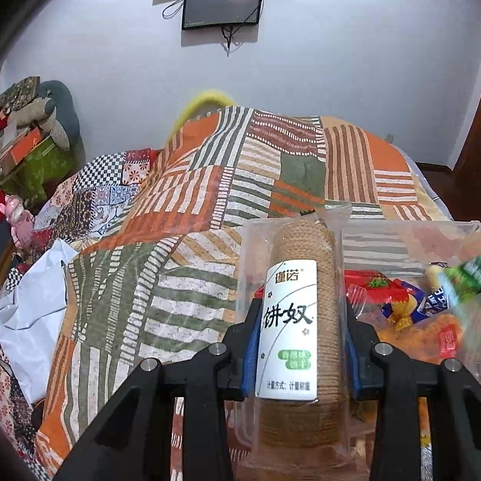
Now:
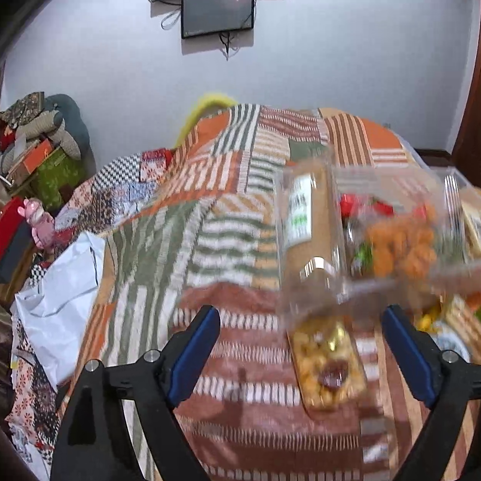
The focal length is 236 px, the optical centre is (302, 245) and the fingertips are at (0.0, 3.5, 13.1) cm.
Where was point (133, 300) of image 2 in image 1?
[87, 361]
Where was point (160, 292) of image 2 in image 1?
[111, 360]
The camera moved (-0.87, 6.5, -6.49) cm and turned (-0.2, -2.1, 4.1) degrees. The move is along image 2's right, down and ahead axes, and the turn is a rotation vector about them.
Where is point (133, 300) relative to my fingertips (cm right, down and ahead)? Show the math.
Match in image 1: (87, 361)
Lens distortion: too large to triangulate
Estimated depth ~ 20.6 cm
Right of the camera ~ -18.5 cm
Down from the camera ~ 6.1 cm
Offset = (right, down, depth) - fingertips = (-18.5, 6.1, 20.6) - (0.0, 3.5, 13.1) = (-18.5, 2.6, 7.5) cm
Between the fingers? no
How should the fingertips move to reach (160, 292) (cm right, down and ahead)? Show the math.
Match in image 1: (111, 360)
Lens distortion: too large to triangulate
Estimated depth ~ 21.1 cm
Right of the camera ~ -14.9 cm
Down from the camera ~ 5.0 cm
Offset = (right, down, depth) - fingertips = (-14.9, 5.0, 21.1) - (0.0, 3.5, 13.1) = (-14.9, 1.5, 8.0) cm
Between the fingers? no
